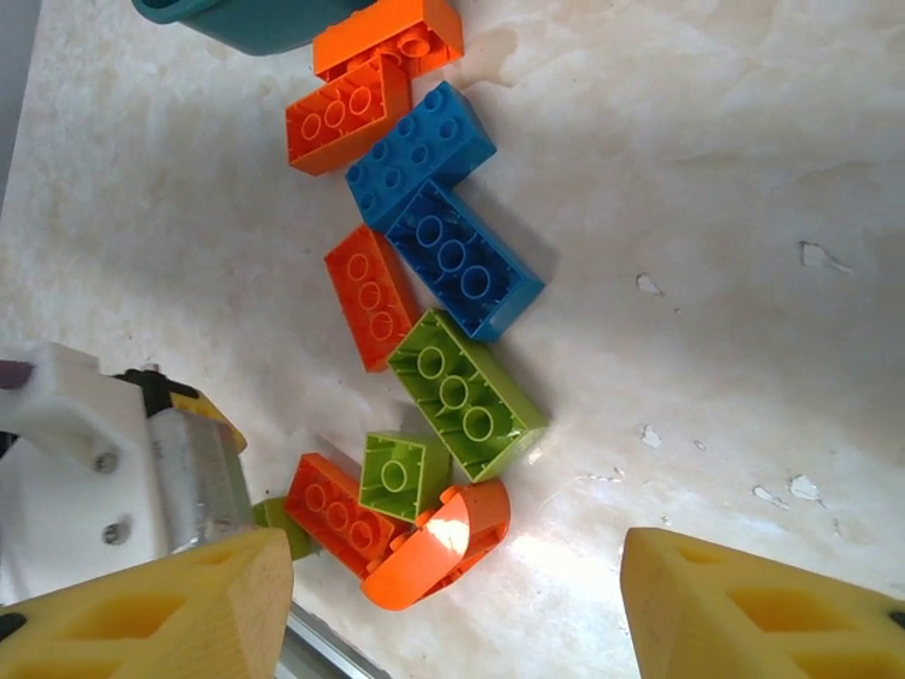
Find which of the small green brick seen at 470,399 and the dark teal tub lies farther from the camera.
dark teal tub

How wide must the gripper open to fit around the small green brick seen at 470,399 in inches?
1.4

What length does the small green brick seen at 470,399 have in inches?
2.5

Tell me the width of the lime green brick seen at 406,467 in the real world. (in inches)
1.5

